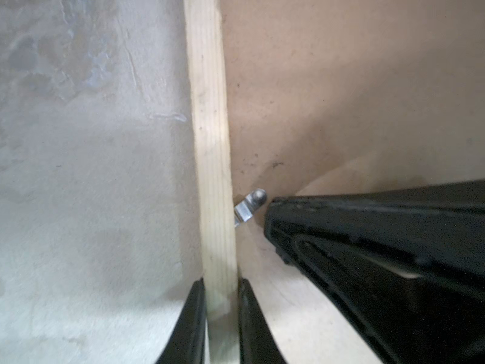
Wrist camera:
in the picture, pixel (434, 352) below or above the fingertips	Below.
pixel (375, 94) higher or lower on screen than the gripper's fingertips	Higher.
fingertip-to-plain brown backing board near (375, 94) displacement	Right: 7 centimeters; up: 8 centimeters; forward: 3 centimeters.
